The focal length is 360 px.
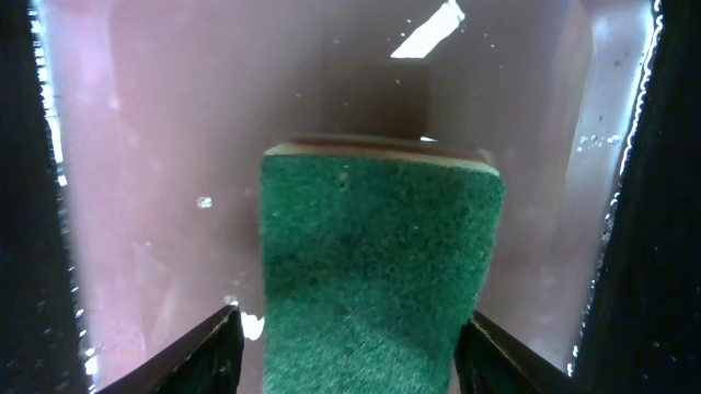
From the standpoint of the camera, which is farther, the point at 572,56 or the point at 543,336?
the point at 543,336

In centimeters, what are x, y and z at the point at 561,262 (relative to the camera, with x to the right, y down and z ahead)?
(6.5, 2.0, 10.7)

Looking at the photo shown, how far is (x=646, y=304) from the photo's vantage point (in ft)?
0.308

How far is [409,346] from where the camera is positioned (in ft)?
0.285

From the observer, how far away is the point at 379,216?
78 millimetres

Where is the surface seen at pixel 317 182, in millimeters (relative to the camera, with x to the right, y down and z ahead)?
(-7, -3, 77)

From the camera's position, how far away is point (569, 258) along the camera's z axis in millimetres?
107

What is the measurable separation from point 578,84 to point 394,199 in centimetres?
6.3

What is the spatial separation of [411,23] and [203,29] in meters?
0.058

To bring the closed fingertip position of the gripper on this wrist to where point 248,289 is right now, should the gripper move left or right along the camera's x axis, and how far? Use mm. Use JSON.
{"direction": "left", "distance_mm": 33}

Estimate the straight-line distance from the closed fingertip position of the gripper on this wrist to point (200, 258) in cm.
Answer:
5.5

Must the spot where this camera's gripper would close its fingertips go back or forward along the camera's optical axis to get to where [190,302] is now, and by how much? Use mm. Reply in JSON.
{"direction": "forward", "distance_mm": 27}

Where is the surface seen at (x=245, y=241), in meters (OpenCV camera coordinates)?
(-0.033, 0.015, 0.115)

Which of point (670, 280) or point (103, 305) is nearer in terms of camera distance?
point (670, 280)

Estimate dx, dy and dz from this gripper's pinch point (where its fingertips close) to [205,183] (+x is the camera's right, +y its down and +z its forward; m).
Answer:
(-0.044, -0.039, 0.016)

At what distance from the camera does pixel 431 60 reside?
0.097 meters

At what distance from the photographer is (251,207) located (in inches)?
4.39

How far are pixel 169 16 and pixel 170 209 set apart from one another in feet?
0.187

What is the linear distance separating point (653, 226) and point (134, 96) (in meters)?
0.149

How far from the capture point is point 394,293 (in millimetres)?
83

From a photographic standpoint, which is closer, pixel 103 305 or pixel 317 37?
pixel 317 37

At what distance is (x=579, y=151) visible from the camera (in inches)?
3.90

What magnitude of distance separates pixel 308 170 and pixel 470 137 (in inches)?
2.02

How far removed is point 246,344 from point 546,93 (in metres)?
0.123

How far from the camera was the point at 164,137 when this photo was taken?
0.108 m
